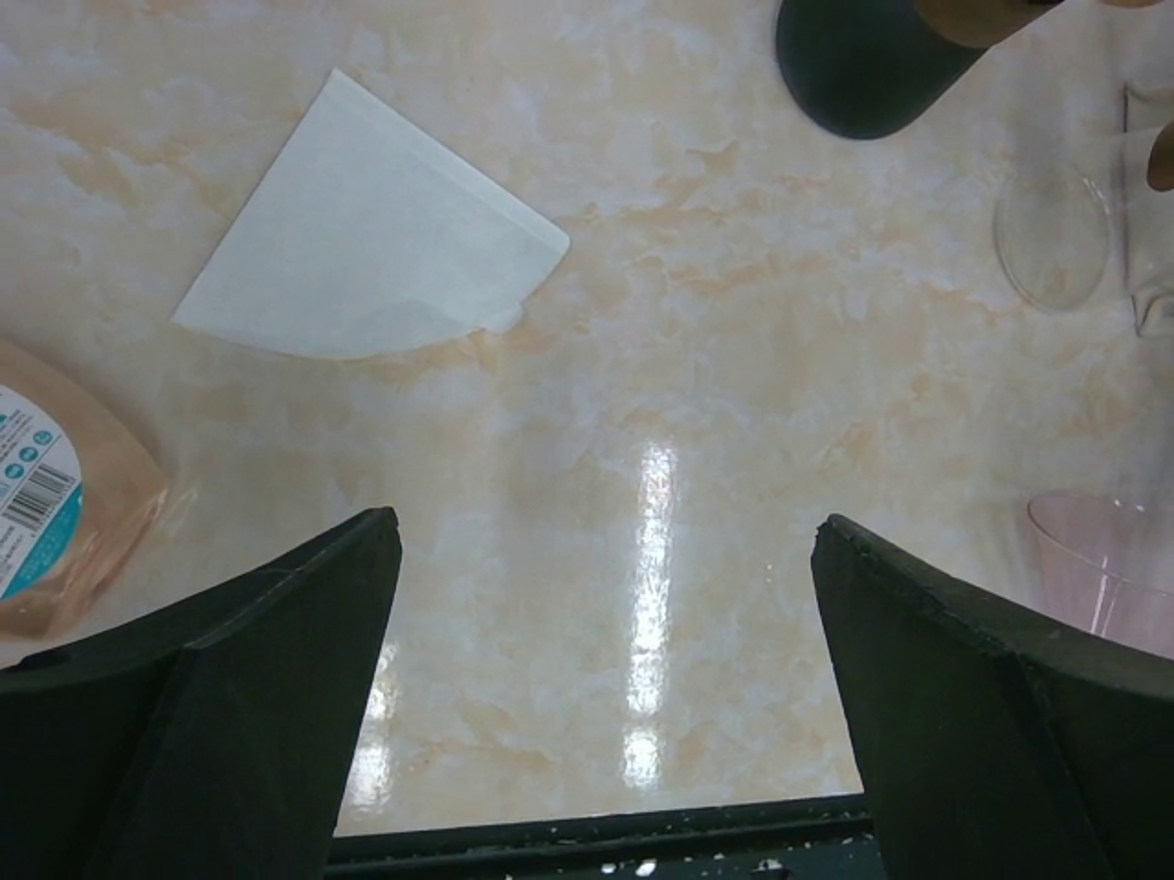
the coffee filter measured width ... 9.8 centimetres
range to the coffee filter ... 28.8 centimetres
